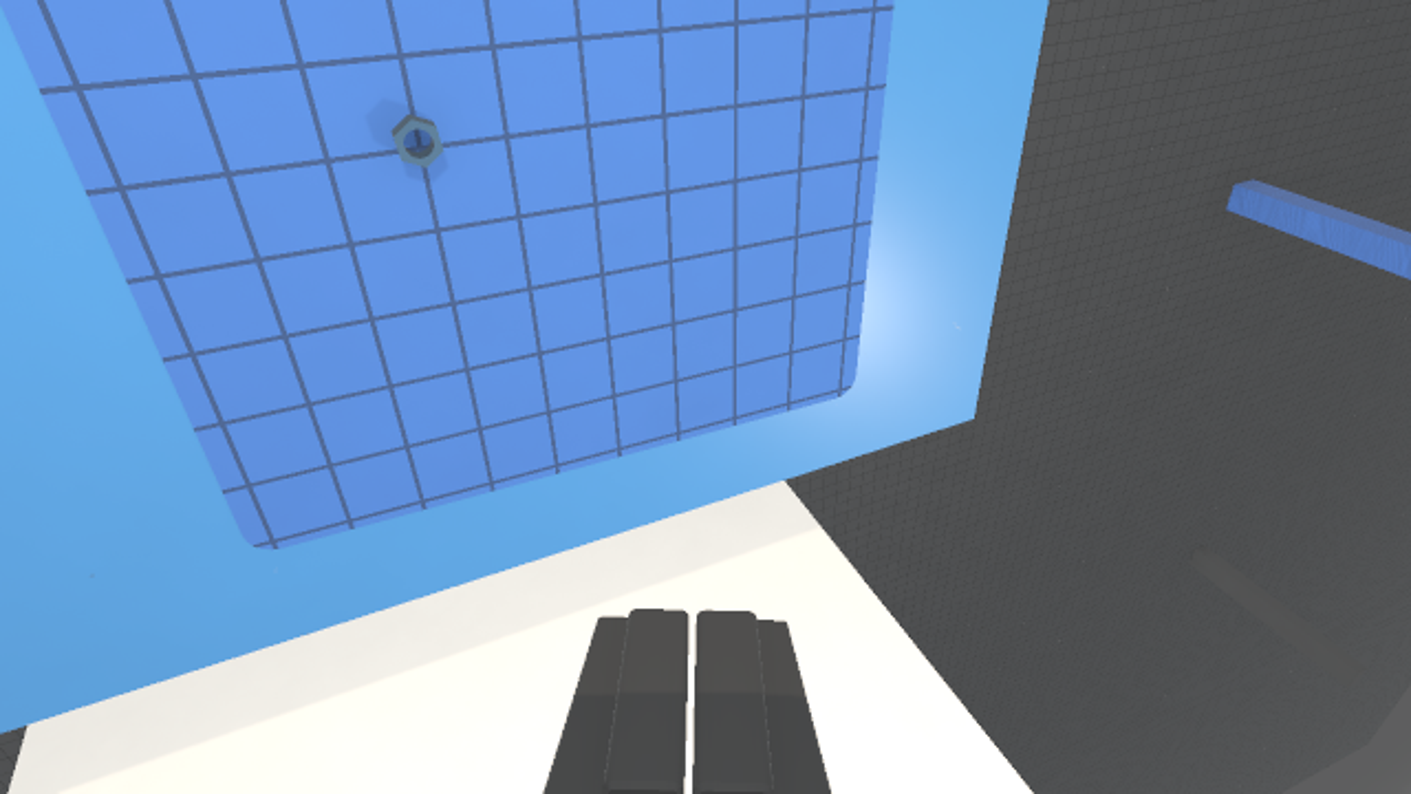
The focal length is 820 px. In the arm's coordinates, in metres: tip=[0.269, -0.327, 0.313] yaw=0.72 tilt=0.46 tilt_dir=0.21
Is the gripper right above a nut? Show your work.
Nut: pixel (428, 151)
Going straight down, the gripper lands at: (413, 109)
Error right in the picture ≈ 0.002 m
Error up in the picture ≈ -0.015 m
Picture right, in the arm's axes = (cos(yaw), sin(yaw)) = (cos(0.72), sin(0.72)) = (0.752, 0.659)
Picture up, in the arm's axes = (-sin(yaw), cos(yaw)) = (-0.659, 0.752)
Move = error right × picture right + error up × picture up = 0.002 × (0.752, 0.659) + (-0.015) × (-0.659, 0.752) = (0.011, -0.010) m
Target = tip + move = (0.269, -0.327) + (0.011, -0.010) = (0.280, -0.337) m
Length of the move = √(0.011² + (-0.010)²) = 0.015 m
Lined up (within 0.02 m)? 0.015 < 0.02, so yes
